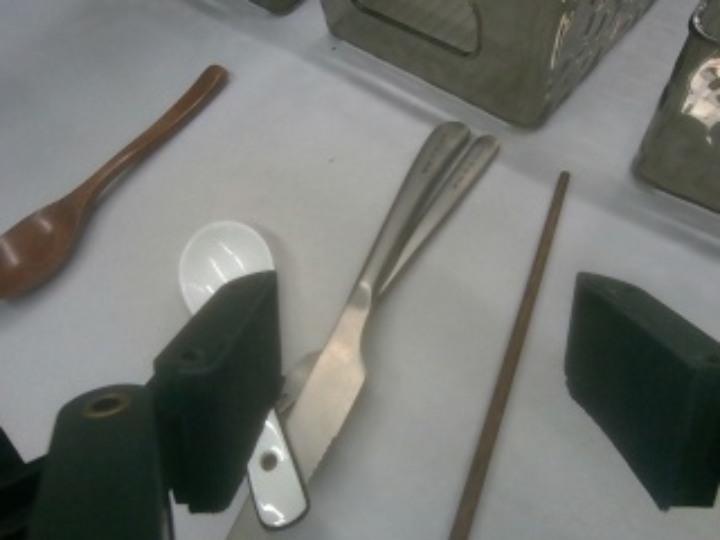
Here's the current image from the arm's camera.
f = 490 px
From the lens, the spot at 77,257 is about 25.7cm away.
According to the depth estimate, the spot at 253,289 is 9.4cm from the camera.
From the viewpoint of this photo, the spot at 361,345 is 19.4cm away.
